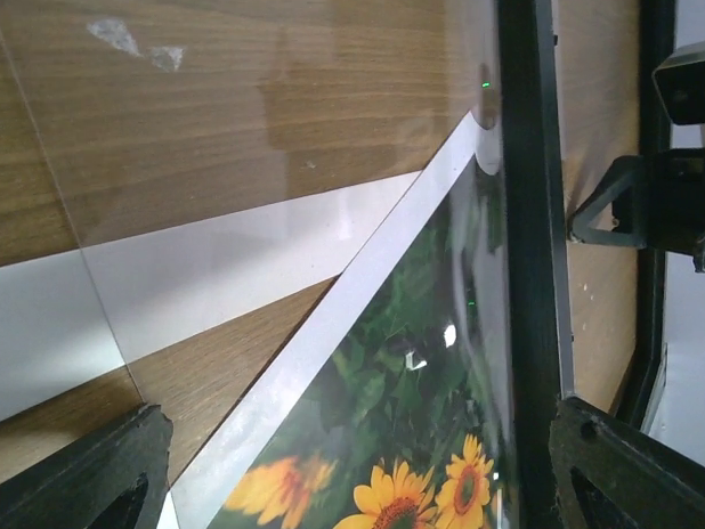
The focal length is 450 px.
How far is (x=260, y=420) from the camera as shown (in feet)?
0.39

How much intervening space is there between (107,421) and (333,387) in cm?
6.5

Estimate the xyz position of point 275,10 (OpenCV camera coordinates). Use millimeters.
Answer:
(-19, -63, 111)

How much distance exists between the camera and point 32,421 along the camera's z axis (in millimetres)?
80

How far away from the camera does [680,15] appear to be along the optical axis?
21.25 inches

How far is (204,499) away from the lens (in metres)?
0.11

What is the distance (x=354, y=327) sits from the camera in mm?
143

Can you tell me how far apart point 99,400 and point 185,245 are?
0.117 feet

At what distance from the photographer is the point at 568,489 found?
87mm

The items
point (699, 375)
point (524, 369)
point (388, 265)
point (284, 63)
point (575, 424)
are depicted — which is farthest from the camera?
point (699, 375)

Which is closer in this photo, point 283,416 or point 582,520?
point 582,520

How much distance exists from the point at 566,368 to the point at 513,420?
4.5 centimetres

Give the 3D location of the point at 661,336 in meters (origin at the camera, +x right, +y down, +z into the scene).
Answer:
(0.349, 0.082, 0.499)

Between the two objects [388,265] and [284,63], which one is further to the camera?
[388,265]

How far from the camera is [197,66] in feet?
0.32

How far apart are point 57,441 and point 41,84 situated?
0.212 ft

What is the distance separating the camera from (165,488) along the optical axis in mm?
97

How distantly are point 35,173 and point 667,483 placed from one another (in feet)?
0.36

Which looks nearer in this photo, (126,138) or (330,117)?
(126,138)

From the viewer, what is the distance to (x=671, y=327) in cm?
68.3

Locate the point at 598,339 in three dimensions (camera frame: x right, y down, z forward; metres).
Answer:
(0.210, 0.064, 0.378)

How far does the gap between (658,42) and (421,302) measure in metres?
0.41

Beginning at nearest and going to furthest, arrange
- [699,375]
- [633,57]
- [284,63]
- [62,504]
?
[62,504], [284,63], [633,57], [699,375]
